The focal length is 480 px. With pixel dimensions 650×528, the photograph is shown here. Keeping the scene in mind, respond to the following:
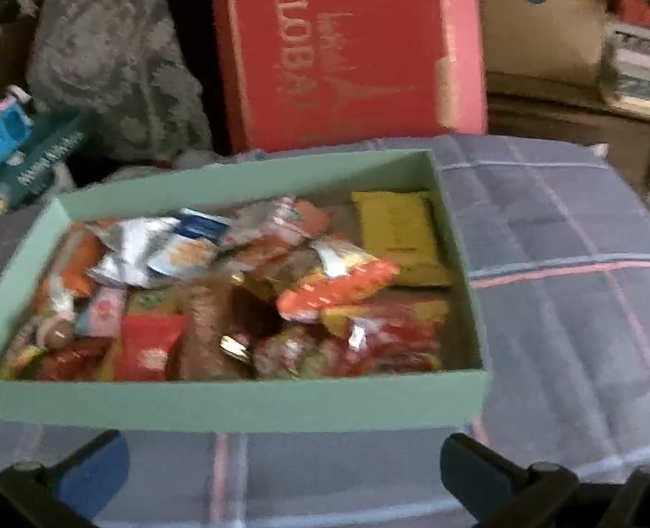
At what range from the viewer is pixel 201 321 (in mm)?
325

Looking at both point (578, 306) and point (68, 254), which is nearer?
point (578, 306)

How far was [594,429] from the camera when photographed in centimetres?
26.6

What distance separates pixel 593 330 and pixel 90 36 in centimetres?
110.7

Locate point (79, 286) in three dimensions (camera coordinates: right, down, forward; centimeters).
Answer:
(-21.9, 1.6, 39.4)

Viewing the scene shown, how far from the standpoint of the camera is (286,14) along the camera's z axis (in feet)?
1.86

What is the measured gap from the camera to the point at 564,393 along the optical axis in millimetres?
289

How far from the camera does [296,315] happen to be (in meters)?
0.31

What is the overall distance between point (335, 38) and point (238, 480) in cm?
52.0

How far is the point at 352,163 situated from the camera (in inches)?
17.08

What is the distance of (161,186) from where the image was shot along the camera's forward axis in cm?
45.1

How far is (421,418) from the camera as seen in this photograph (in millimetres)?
279

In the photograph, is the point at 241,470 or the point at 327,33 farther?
the point at 327,33

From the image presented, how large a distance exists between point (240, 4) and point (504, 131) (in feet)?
1.33

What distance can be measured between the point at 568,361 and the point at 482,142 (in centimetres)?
31.3

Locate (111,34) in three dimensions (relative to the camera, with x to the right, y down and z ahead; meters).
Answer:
(-0.450, -0.519, 0.903)

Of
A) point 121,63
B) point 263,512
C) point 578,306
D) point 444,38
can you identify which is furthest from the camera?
point 121,63

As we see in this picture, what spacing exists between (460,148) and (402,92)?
0.12m

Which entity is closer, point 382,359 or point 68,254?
point 382,359

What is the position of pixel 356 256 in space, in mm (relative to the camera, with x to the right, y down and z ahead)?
(21, -5, 322)

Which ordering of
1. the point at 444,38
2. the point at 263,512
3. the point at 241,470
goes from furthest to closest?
the point at 444,38, the point at 241,470, the point at 263,512

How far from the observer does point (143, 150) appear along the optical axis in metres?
1.04

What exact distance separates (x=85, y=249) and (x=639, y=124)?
0.75 metres
